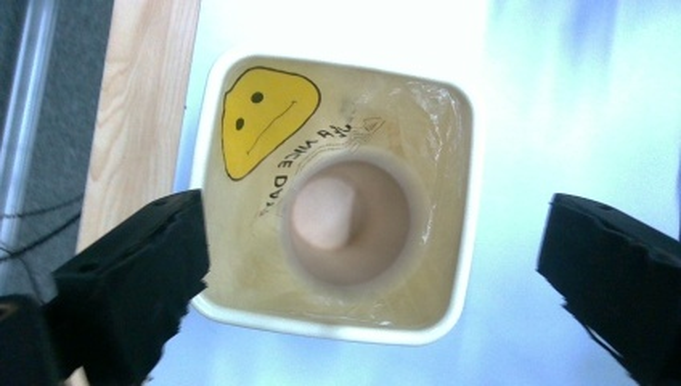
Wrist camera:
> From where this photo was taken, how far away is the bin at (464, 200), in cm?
19.5 cm
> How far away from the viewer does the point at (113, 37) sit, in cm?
36.0 cm
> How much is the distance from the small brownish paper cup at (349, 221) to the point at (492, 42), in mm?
229 mm
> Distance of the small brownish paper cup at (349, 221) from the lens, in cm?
32.8 cm
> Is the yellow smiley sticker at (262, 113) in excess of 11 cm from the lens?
yep
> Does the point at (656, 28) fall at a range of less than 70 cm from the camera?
yep
